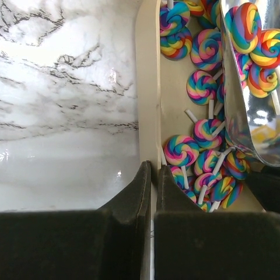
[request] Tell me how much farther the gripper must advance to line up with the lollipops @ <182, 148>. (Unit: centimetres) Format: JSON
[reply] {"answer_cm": 2.3}
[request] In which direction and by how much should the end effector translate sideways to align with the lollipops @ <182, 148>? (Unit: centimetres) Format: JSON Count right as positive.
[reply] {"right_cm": 1.6}
